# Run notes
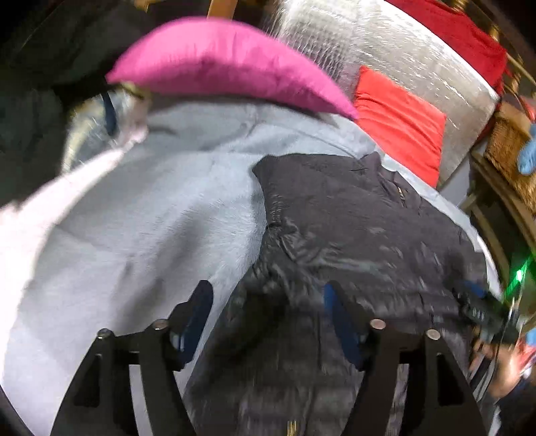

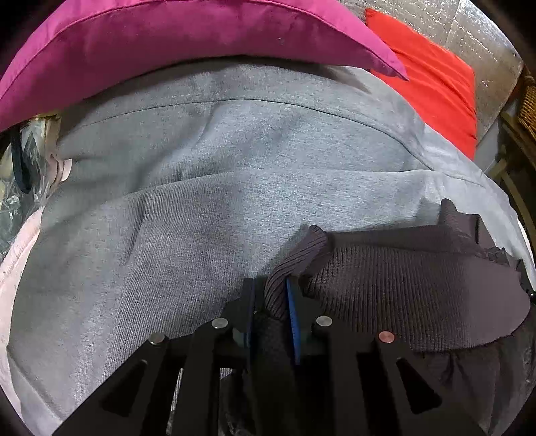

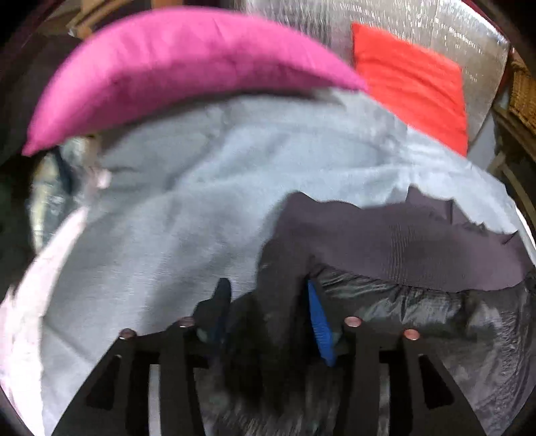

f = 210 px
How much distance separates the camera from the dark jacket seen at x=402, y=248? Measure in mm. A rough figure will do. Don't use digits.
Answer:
one hundred twenty-three millimetres
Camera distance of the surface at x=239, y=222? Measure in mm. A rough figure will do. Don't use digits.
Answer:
one hundred seventy-five millimetres
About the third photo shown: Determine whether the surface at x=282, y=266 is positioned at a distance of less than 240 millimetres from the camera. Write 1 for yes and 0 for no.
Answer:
1
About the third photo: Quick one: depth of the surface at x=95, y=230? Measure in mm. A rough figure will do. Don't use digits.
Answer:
one hundred seventy-four millimetres
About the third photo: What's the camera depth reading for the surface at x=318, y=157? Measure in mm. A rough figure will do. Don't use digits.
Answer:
two hundred nine millimetres
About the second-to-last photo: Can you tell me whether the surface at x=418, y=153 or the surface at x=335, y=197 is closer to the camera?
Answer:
the surface at x=335, y=197
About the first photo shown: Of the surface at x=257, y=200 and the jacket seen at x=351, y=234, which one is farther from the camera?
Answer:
the surface at x=257, y=200
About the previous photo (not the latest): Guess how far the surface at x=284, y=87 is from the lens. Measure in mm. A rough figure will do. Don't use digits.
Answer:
one hundred thirty-one millimetres
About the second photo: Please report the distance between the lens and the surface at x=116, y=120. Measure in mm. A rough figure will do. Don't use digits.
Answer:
one hundred seventeen millimetres
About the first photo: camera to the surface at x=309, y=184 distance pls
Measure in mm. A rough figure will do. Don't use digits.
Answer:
two hundred thirty-one millimetres
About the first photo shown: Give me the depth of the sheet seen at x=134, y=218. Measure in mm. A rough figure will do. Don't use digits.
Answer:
one hundred eighty millimetres
